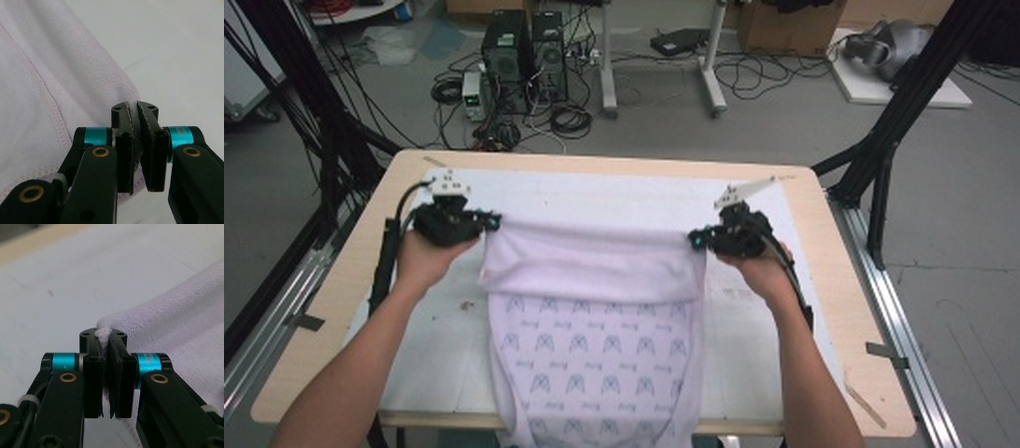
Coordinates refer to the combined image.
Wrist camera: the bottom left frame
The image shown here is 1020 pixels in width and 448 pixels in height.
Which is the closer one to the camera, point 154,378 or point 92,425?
point 154,378

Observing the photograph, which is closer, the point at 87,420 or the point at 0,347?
the point at 87,420

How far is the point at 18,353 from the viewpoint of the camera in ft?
0.655

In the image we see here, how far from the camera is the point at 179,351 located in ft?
0.701

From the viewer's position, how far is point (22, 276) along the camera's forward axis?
10.37 inches

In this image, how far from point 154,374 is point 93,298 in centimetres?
19.6

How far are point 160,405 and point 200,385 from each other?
158mm

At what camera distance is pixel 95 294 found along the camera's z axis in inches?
10.28

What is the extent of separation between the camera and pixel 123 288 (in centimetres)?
27.3

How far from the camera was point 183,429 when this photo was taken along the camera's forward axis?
0.054 m

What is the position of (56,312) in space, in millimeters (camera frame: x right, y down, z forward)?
(-67, -29, 237)

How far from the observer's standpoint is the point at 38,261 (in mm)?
285

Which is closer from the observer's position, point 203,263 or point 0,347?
point 0,347

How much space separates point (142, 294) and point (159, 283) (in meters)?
0.035

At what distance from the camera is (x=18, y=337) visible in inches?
8.29

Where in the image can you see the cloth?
[182,313]

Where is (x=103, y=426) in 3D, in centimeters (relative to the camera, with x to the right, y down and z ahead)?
(-0.8, 7.8, 17.4)

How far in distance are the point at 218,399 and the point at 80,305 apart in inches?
6.77
